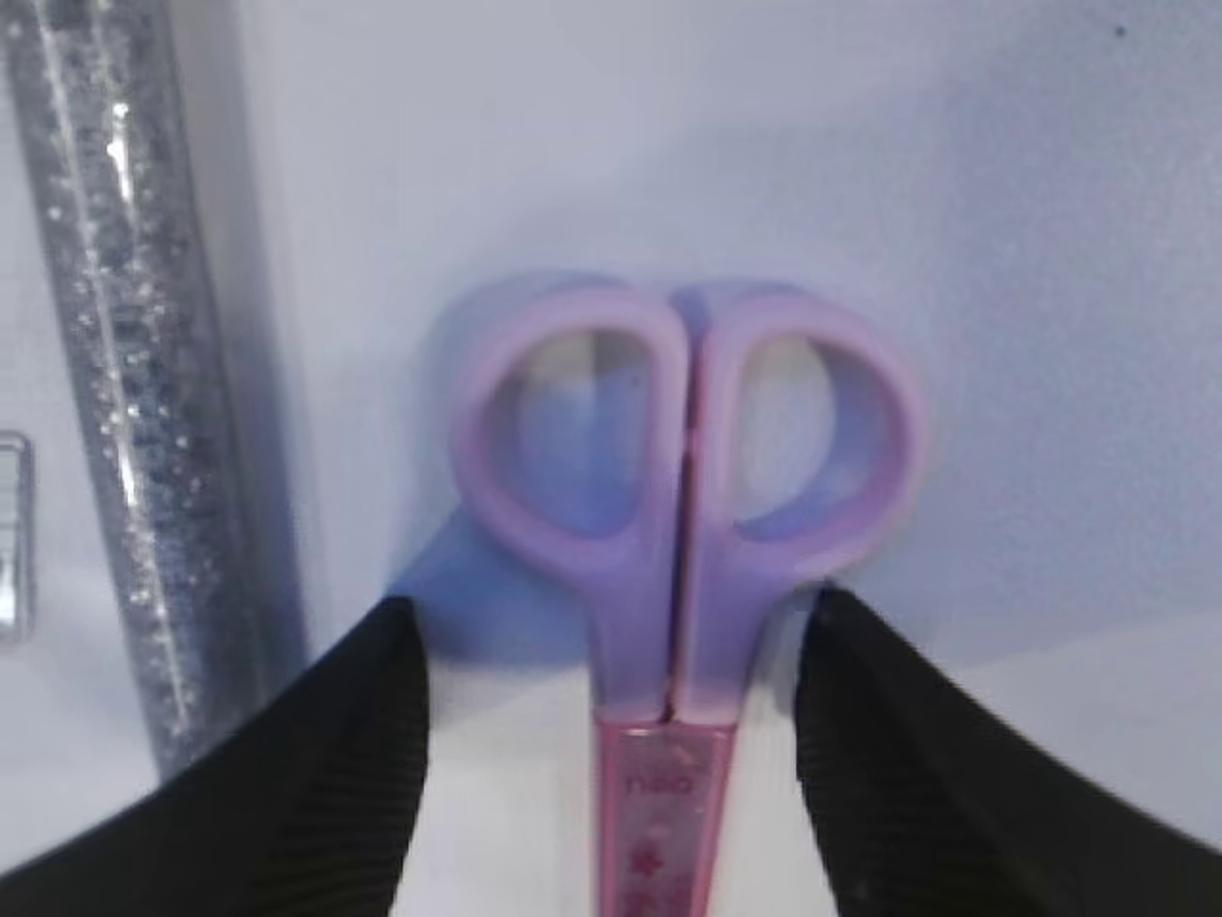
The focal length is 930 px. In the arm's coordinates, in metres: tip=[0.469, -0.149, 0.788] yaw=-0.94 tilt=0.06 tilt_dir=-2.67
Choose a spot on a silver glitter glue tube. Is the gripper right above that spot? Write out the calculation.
Silver glitter glue tube: pixel (90, 62)
Going straight down, the gripper lands at: (606, 619)
Gap right in the picture ~ -0.046 m
Gap up in the picture ~ 0.069 m
Picture right, in the arm's axes = (cos(yaw), sin(yaw)) = (cos(-0.94), sin(-0.94)) = (0.590, -0.808)
Picture up, in the arm's axes = (-sin(yaw), cos(yaw)) = (0.808, 0.590)
Move = gap right * picture right + gap up * picture up = -0.046 * (0.590, -0.808) + 0.069 * (0.808, 0.590) = (0.029, 0.078) m
New position = tip + move = (0.469, -0.149) + (0.029, 0.078) = (0.498, -0.071) m
Distance to move = sqrt(0.029**2 + 0.078**2) = 0.083 m
Lined up (within 0.02 m)? 0.083 >= 0.02, so no
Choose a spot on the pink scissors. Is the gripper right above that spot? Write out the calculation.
Pink scissors: pixel (680, 587)
Going straight down, the gripper lands at: (606, 619)
Gap right in the picture ~ 0.009 m
Gap up in the picture ~ 0.009 m
Picture right, in the arm's axes = (cos(yaw), sin(yaw)) = (cos(-0.94), sin(-0.94)) = (0.590, -0.808)
Picture up, in the arm's axes = (-sin(yaw), cos(yaw)) = (0.808, 0.590)
Move = gap right * picture right + gap up * picture up = 0.009 * (0.590, -0.808) + 0.009 * (0.808, 0.590) = (0.013, -0.002) m
New position = tip + move = (0.469, -0.149) + (0.013, -0.002) = (0.482, -0.151) m
Distance to move = sqrt(0.013**2 + (-0.002)**2) = 0.013 m
Lined up (within 0.02 m)? 0.013 < 0.02, so yes
